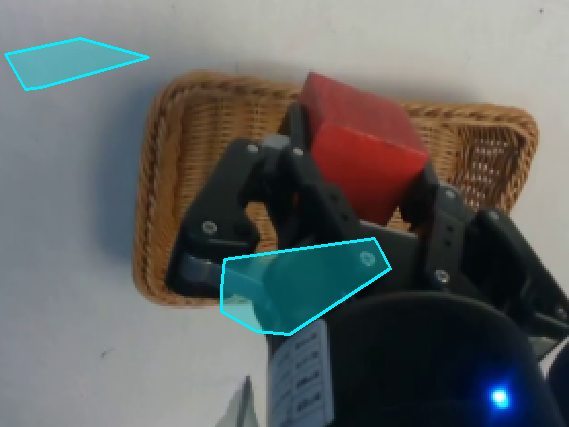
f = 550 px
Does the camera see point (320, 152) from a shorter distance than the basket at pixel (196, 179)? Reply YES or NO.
YES.
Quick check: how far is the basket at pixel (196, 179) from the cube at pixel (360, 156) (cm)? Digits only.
24.9
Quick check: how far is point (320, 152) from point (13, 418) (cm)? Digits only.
52.0
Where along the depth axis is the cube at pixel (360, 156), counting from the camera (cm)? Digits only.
20.2
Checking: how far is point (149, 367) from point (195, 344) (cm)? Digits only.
5.4
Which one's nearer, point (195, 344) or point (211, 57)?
point (211, 57)
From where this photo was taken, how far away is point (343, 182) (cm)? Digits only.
20.7
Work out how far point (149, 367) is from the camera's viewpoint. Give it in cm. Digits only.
56.6
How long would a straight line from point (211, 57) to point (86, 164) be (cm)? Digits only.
12.3
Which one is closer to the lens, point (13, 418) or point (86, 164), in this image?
point (86, 164)
